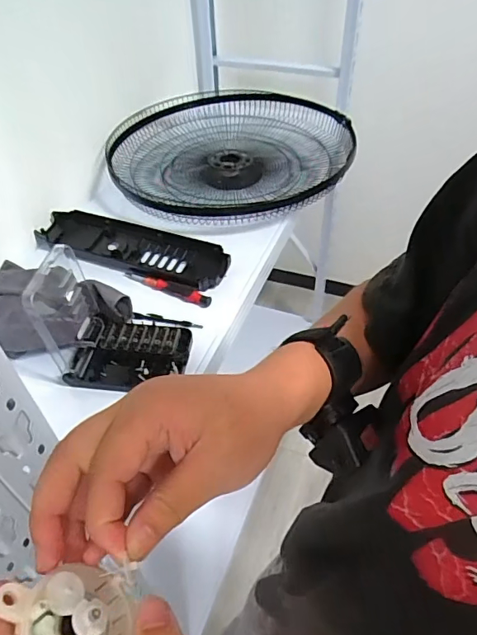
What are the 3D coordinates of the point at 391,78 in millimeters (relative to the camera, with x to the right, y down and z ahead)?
(389, -606, 1186)

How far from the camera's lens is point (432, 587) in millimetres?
244

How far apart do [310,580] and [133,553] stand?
0.631 ft

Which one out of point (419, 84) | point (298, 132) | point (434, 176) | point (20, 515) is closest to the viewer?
point (20, 515)

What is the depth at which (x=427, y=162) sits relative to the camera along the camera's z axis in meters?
1.361

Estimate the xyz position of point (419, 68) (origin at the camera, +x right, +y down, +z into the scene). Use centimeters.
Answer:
(46.7, -64.3, 120.3)

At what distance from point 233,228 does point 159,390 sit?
630mm

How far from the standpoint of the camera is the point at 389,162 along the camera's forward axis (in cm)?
132.2

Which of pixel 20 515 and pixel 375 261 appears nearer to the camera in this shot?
pixel 20 515

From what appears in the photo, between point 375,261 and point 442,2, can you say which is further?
point 375,261

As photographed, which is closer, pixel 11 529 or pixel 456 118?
pixel 11 529

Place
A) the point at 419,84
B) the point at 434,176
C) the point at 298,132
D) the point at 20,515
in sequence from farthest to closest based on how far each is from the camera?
the point at 434,176 → the point at 419,84 → the point at 298,132 → the point at 20,515

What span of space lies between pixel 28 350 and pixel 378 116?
1053 mm

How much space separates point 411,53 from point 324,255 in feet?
1.948

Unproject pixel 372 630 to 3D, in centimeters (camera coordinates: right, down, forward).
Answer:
(8.0, 18.7, 27.9)

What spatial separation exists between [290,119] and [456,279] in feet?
3.036

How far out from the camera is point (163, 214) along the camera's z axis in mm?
827

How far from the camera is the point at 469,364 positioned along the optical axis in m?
0.242

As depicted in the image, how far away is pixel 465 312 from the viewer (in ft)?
0.884

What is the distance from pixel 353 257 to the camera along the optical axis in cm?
146.5

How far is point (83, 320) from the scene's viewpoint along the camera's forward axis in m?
0.666

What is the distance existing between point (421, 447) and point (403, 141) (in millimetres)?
1254

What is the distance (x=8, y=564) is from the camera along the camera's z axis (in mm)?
347
